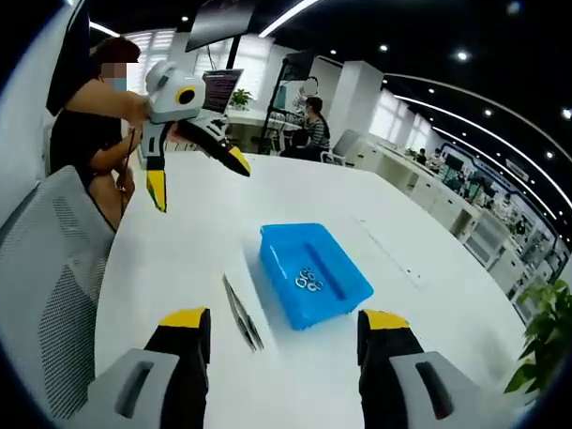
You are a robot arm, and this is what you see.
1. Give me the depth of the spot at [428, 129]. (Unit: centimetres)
510.6 cm.
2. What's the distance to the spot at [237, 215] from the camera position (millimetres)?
408 mm.
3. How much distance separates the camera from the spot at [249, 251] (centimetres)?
33.0 cm.
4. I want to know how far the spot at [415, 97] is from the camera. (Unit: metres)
3.773 m.
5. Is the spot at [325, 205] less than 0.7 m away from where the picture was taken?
Yes.
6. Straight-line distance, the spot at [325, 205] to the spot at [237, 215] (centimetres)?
26.5 cm.
